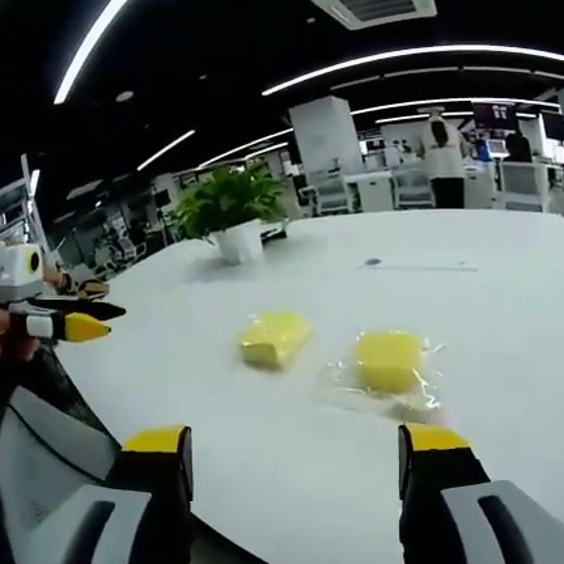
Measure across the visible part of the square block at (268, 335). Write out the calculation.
True size: about 8.8 cm
Edges: (252, 321), (295, 358)
Size in pixels = sqrt((295 - 252)^2 + (358 - 321)^2) = 57 px
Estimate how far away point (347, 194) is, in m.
3.16
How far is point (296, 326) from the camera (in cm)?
39.6
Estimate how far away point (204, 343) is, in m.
0.49
